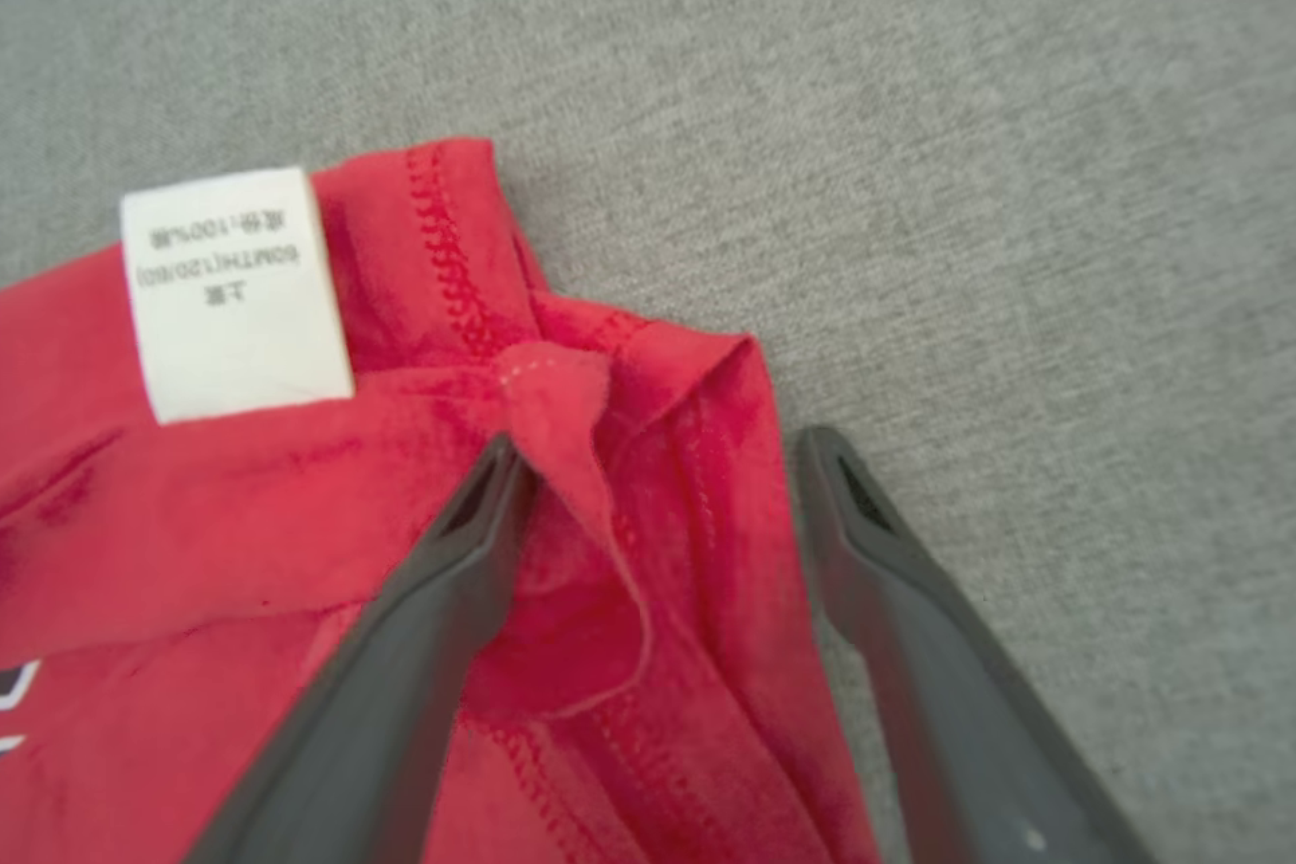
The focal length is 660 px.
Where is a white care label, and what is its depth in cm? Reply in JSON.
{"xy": [235, 293], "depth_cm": 9.4}
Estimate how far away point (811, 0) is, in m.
0.101
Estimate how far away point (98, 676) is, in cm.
12.1
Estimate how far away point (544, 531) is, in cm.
10.0
